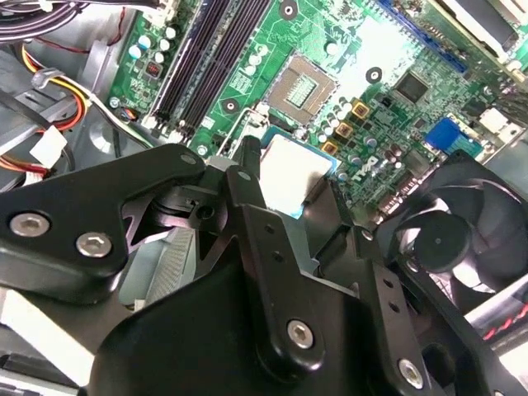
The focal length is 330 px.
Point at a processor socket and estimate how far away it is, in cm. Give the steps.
Location: (302, 87)
Endpoints: (285, 114), (317, 66)
Apparent size = √((317 - 285)² + (114 - 66)²) = 58 px
Physical size ≈ 3.9 cm
Distance from the camera = focal length · physical size / apparent size = 330 · 3.9 / 58 = 22.2 cm
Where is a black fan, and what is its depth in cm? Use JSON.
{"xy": [457, 239], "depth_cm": 18.0}
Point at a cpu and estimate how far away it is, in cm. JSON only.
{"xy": [294, 169], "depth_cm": 15.1}
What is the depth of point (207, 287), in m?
0.071
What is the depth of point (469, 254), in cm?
17.3
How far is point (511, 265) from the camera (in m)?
0.150
